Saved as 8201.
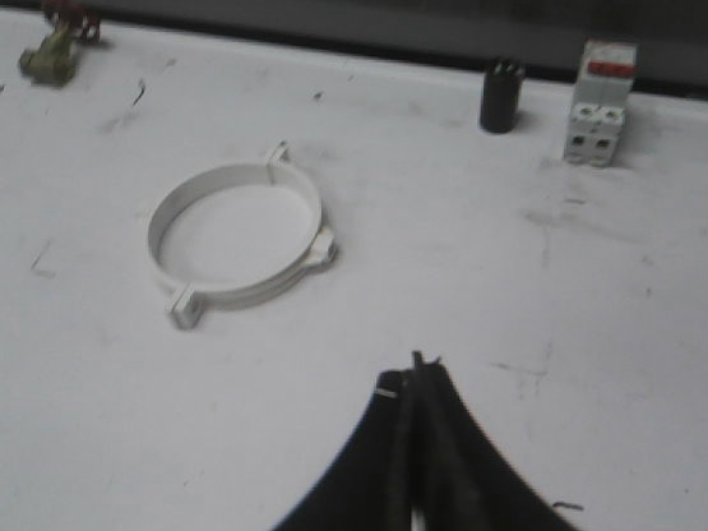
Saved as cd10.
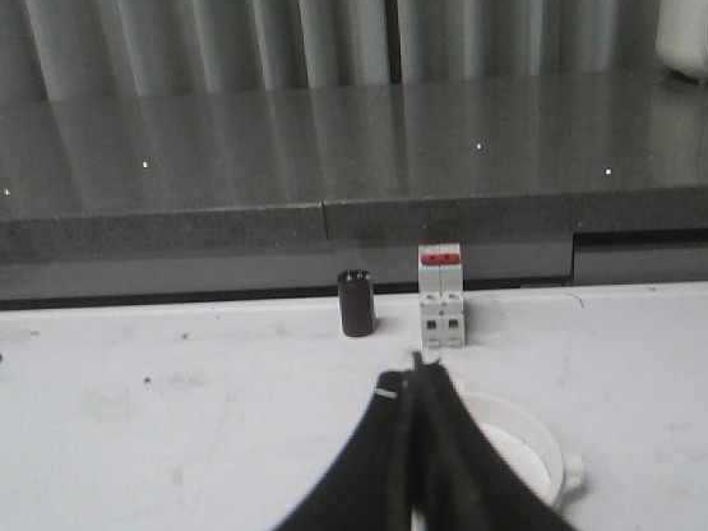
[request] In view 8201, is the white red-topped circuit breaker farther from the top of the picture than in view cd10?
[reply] no
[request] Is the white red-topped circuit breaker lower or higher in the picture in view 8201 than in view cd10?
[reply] higher
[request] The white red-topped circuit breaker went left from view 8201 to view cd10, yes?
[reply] yes
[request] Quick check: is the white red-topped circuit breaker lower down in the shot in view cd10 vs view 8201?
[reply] yes
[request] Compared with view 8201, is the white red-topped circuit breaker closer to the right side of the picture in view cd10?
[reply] no
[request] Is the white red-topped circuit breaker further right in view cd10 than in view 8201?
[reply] no
